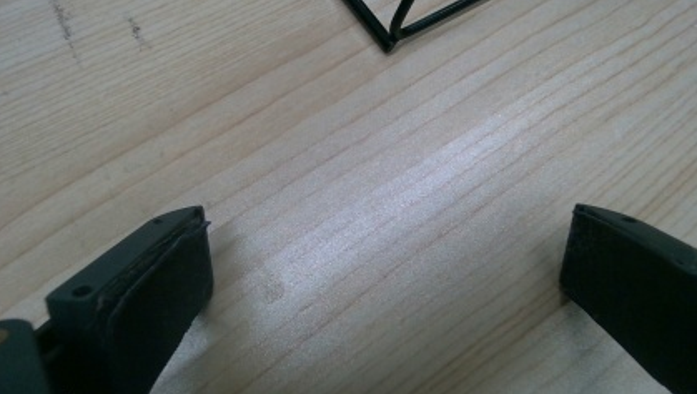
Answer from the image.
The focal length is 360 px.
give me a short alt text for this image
Two dark gripper fingers held open over a surface, with part of a thin black frame at the top edge.
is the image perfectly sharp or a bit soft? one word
Soft
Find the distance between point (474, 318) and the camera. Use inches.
3.8 in
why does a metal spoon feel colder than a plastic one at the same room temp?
Metal conducts heat away from your hand faster than plastic does.
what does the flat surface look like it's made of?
It looks like light-coloured wood with visible grain.
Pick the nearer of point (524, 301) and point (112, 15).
point (524, 301)
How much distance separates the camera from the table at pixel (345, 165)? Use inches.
4.3 in
